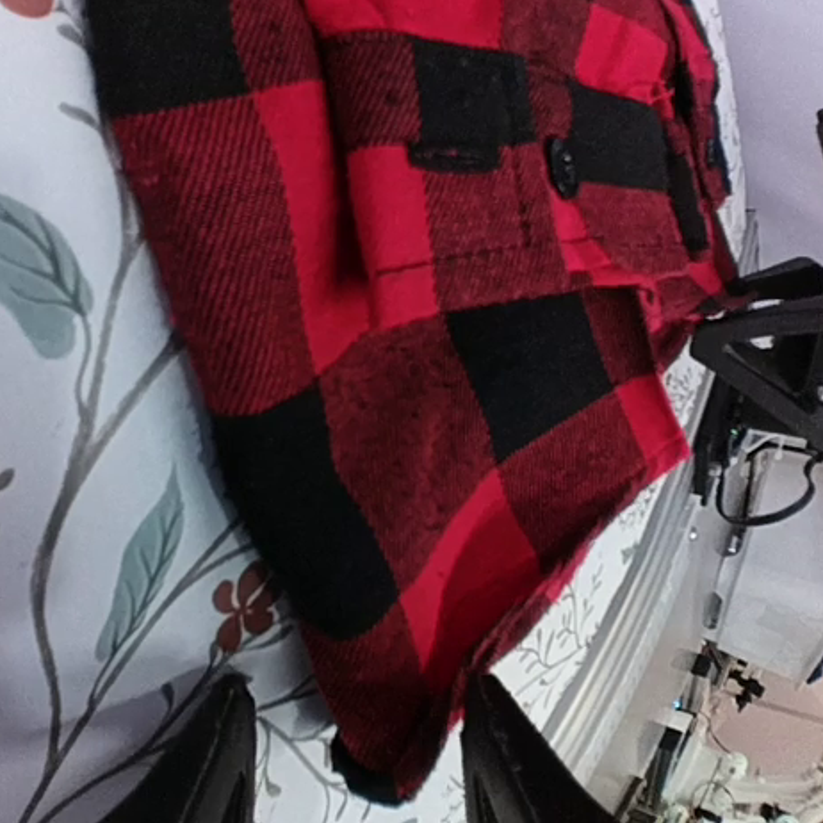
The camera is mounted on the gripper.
Depth aside, aligning with the flannel needs a move of 1.0 centimeters right and 7.7 centimeters up.
Depth-wise, along the approach, the flannel lies in front of the fingers by 2.2 centimeters.
